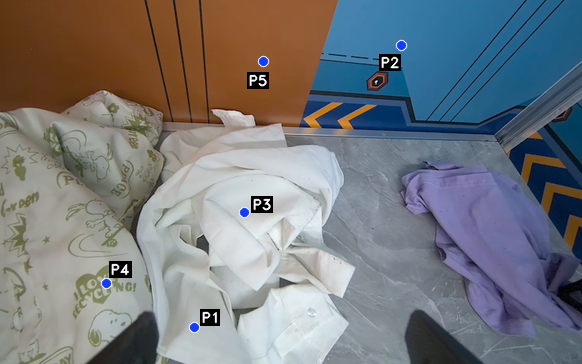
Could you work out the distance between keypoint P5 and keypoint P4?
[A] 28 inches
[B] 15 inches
B
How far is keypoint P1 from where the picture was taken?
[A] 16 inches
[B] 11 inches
B
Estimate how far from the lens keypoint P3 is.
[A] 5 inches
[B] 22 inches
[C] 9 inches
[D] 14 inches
D
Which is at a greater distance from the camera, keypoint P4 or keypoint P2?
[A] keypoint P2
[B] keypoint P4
A
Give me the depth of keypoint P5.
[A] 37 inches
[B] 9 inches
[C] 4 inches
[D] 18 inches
D
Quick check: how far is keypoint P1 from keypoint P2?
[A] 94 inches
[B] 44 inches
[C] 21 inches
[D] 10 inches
C
